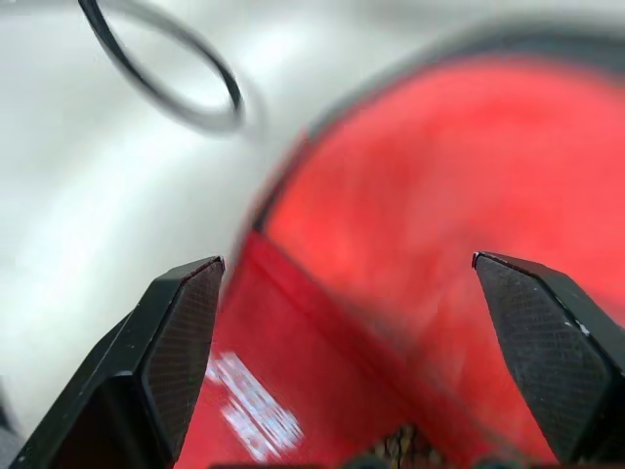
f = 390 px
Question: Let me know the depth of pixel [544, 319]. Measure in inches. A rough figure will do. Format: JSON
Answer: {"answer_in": 3}

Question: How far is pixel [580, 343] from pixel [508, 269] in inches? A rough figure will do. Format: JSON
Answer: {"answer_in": 1}

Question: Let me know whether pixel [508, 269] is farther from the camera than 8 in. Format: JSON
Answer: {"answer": false}

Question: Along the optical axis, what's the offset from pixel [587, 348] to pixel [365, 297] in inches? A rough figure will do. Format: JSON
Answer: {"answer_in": 3}

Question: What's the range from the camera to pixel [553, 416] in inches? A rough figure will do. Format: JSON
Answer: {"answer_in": 3}

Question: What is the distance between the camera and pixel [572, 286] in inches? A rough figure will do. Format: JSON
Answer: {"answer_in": 3}

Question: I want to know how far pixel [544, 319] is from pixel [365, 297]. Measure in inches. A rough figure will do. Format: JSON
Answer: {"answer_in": 3}

